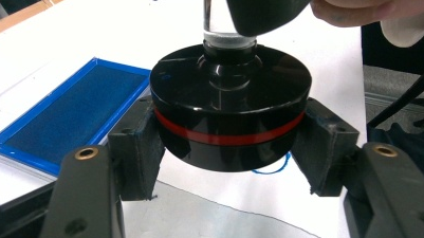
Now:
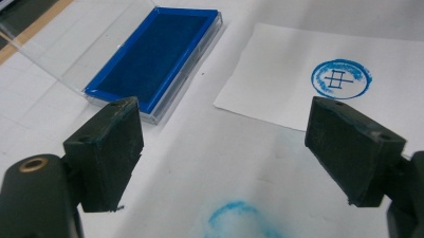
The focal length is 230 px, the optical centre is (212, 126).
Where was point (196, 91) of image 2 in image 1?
hidden
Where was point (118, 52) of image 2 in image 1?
[42, 102]
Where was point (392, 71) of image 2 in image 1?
hidden
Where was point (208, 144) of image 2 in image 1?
[130, 218]
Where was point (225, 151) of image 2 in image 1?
[147, 227]
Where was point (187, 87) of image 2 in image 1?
hidden
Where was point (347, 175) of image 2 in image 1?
on the gripper
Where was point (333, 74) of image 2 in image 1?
hidden
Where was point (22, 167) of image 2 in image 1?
on the gripper
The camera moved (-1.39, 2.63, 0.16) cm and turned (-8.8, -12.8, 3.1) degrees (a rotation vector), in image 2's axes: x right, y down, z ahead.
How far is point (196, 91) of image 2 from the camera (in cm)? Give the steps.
Match in image 1: hidden, so can't triangulate
Depth by eye ≈ 20.6 cm
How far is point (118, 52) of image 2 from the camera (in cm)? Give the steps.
Match in image 1: (42, 102)
Lens distortion: small
Corrected for the turn = (42, 102) rotated by (8.8, 12.8, -3.1) degrees = (107, 78)
Shift in y = 78 − 52 = 26 px
Pixels from centre = 78 − 126 = -48 px
Depth = (focal length × move down − pixels from centre × move ahead) ÷ shift = (230 × 2.63 − (-48) × 0.16) ÷ 26 = (604.9 − (-7.68)) ÷ 26 = 612.58 ÷ 26 = 23.6 cm
